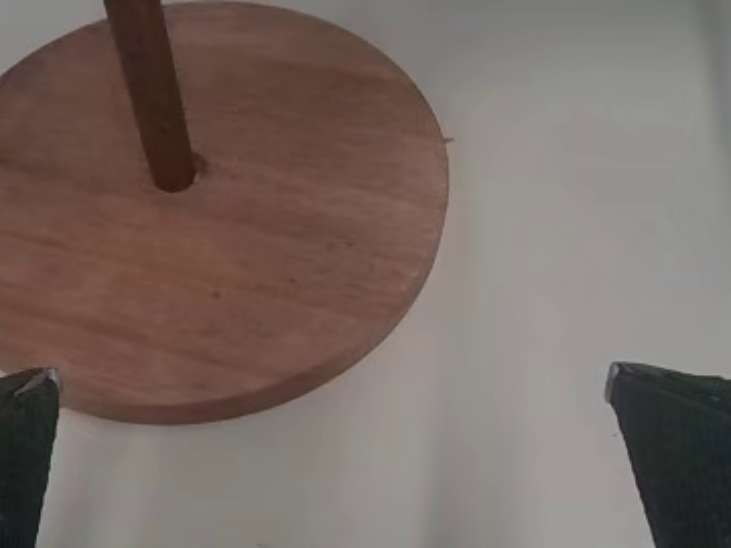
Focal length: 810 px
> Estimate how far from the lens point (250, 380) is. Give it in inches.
7.1 inches
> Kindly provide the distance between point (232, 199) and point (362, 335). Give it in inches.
2.1 inches
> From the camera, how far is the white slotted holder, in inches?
Can't see any white slotted holder
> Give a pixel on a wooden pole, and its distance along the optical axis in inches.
(135, 3), 6.5 inches
